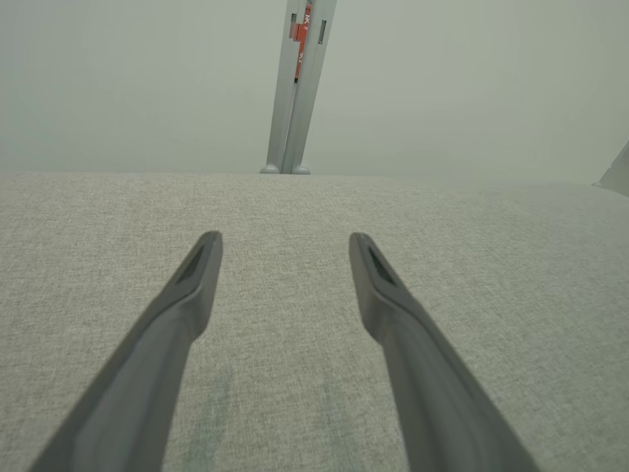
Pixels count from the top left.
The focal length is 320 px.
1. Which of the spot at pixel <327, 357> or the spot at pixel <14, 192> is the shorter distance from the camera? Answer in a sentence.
The spot at pixel <327, 357> is closer.
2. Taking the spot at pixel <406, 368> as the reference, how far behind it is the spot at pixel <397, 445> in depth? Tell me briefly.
By about 6.5cm.
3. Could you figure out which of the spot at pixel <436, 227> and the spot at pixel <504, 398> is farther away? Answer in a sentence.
It's the spot at pixel <436, 227>.
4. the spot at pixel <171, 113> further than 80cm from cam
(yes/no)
No.
